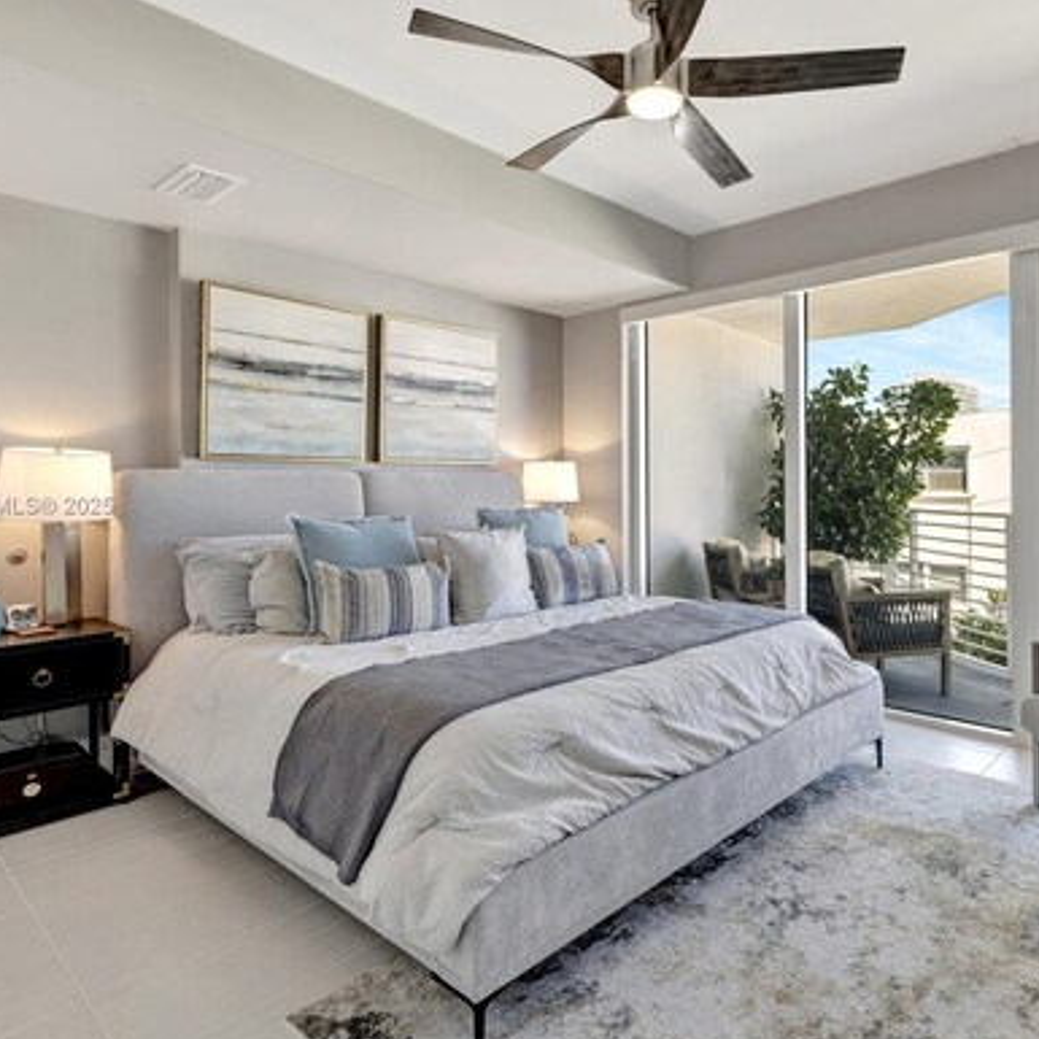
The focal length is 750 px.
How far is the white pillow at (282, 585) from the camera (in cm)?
295.3
